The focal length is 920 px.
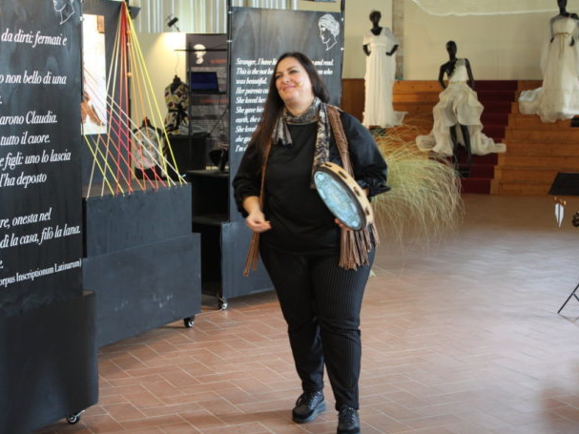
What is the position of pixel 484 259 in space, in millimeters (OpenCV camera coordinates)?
(1834, 405, 8702)

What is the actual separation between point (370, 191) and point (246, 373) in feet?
5.42

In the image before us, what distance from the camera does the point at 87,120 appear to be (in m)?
5.90

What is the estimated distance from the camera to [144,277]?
553 centimetres

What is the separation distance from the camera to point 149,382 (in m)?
4.96

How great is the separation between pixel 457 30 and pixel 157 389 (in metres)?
14.7

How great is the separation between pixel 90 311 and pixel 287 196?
1072 millimetres

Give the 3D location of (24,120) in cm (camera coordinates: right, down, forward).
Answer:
(-106, -38, 366)

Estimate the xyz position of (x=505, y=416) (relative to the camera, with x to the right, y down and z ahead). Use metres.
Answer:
(1.03, 0.95, 4.39)

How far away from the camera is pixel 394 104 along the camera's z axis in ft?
56.8

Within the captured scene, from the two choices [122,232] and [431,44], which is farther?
[431,44]

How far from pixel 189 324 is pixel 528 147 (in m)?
10.5

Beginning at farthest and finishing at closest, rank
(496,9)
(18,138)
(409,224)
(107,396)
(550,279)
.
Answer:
(496,9) > (409,224) > (550,279) > (107,396) > (18,138)

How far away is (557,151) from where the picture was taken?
15.2 meters

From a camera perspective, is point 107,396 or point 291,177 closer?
point 291,177

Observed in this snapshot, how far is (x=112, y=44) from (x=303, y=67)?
2812 mm

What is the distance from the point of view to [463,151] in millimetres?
15461

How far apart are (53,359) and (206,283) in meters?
3.11

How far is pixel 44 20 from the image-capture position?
3.73 metres

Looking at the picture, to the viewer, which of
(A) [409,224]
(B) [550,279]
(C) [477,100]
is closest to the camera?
(B) [550,279]

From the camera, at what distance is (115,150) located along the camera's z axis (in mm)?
6471

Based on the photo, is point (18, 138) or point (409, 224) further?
point (409, 224)

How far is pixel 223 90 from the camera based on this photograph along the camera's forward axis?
13.0m
